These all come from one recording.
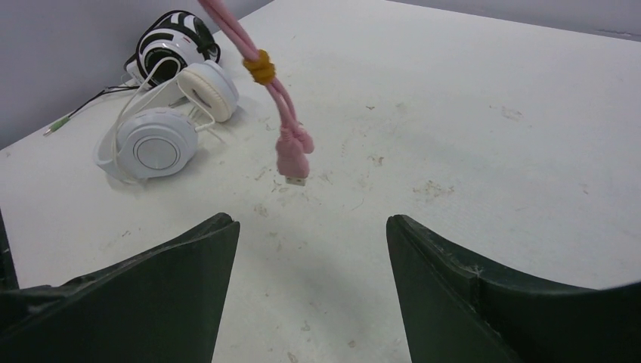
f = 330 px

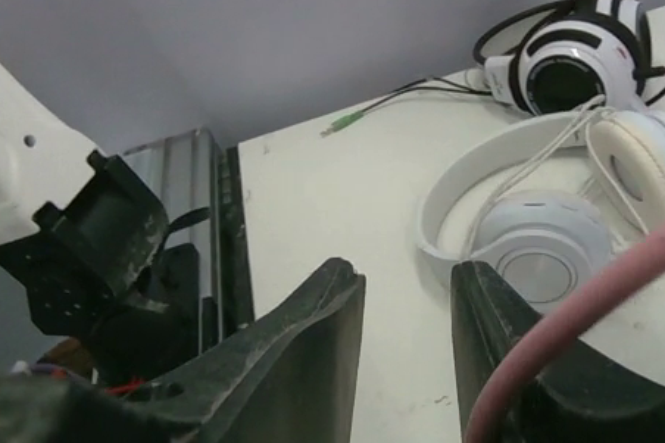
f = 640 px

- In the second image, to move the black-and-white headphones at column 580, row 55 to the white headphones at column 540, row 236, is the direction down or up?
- down
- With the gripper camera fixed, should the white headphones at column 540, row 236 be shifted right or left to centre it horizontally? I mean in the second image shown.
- left
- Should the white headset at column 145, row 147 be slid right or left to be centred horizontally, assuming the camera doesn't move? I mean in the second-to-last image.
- right
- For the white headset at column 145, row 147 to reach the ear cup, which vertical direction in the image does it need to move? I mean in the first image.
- up
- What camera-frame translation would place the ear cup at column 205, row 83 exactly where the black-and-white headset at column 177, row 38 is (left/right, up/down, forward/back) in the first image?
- left by 64 mm, up by 86 mm, forward by 64 mm
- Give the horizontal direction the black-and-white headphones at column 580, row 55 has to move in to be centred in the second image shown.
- left
